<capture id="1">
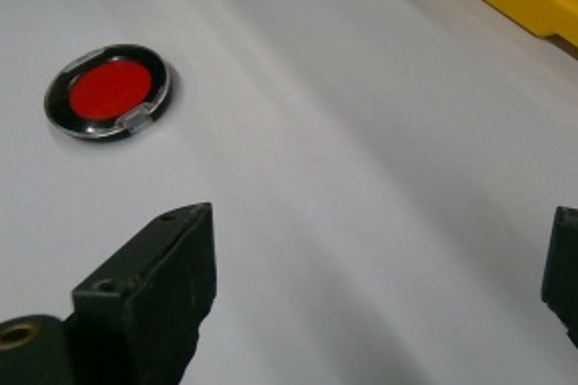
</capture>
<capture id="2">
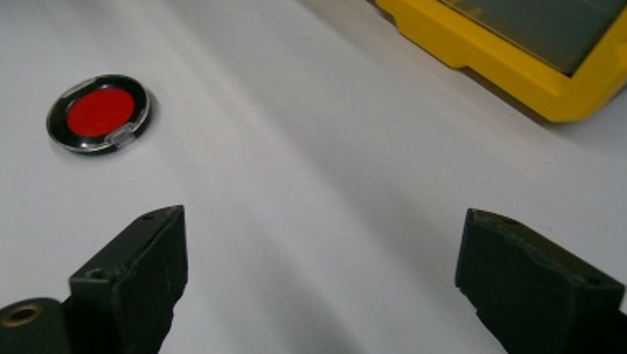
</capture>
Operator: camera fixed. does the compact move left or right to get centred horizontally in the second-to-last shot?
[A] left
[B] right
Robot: B
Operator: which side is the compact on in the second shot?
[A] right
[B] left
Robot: B
